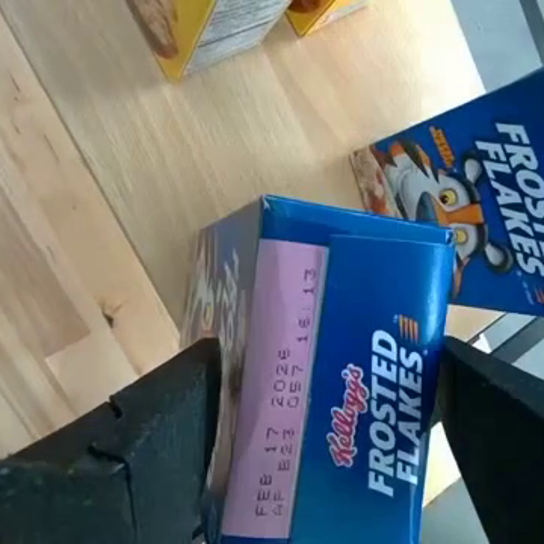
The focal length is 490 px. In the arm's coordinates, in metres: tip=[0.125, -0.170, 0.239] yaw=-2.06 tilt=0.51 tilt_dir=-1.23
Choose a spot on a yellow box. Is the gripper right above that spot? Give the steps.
Yellow box: at (197, 30)
Spot straight below the gripper: (333, 355)
Offset right in the picture ≈ -0.020 m
Offset up in the picture ≈ 0.096 m
Picture right, in the arm's axes = (cos(yaw), sin(yaw)) = (cos(-2.06), sin(-2.06)) = (-0.470, -0.883)
Picture up, in the arm's axes = (-sin(yaw), cos(yaw)) = (0.883, -0.470)
Move = offset right × picture right + offset up × picture up = -0.020 × (-0.470, -0.883) + 0.096 × (0.883, -0.470) = (0.094, -0.027) m
Target = tip + move = (0.125, -0.170) + (0.094, -0.027) = (0.219, -0.197) m
Distance to move = √(0.094² + (-0.027)²) = 0.098 m
Lined up (within 0.02 m)? 0.098 ≥ 0.02, so no
